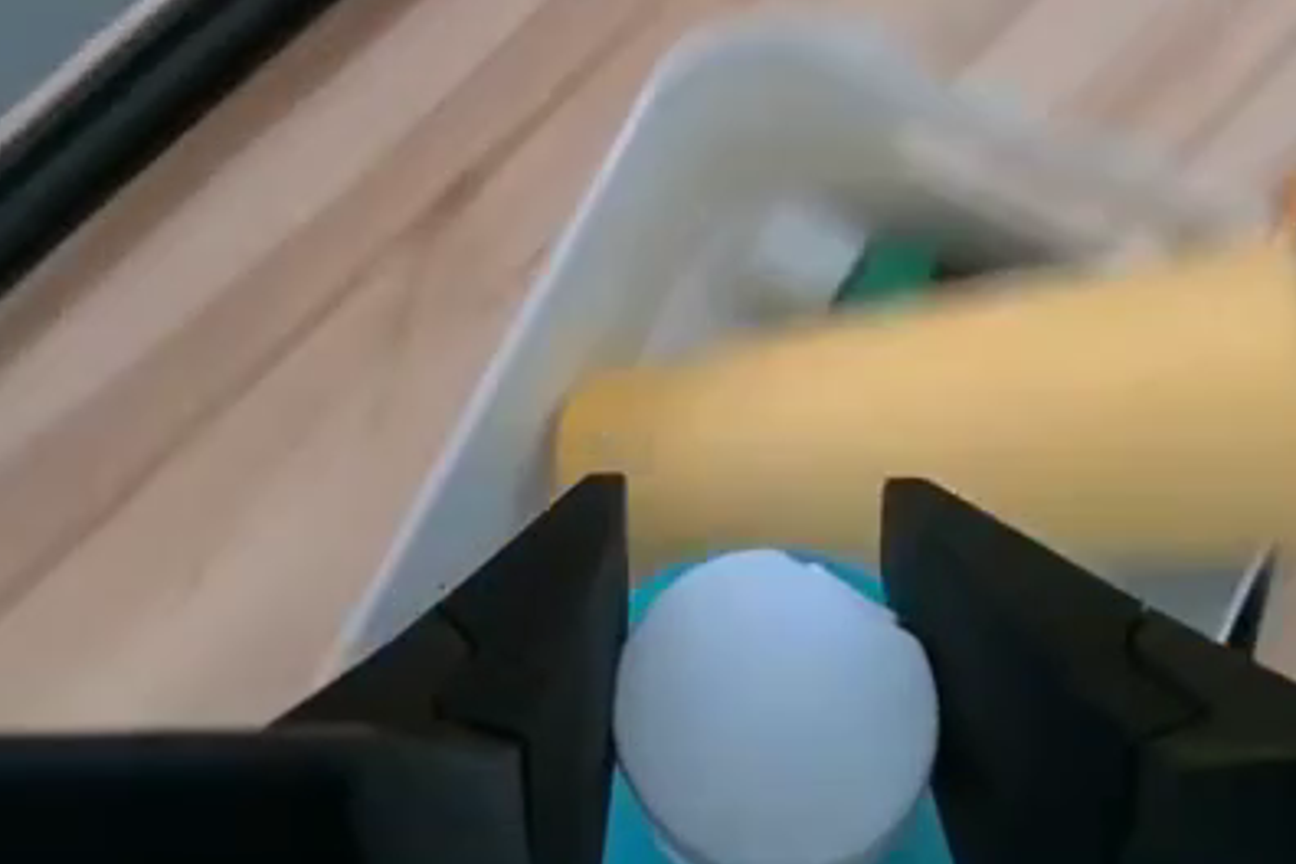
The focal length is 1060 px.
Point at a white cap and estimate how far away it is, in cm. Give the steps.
Position in the image: (774, 718)
Endpoints: (629, 637), (904, 821)
Apparent size = √((904 − 629)² + (821 − 637)²) = 331 px
Physical size ≈ 2.7 cm
Distance from the camera = focal length × physical size / apparent size = 1060 × 2.7 / 331 = 8.6 cm
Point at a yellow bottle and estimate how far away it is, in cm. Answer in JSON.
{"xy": [1160, 410], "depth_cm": 16.2}
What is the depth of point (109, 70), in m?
0.269
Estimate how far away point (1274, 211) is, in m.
0.258
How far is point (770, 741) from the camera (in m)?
0.087
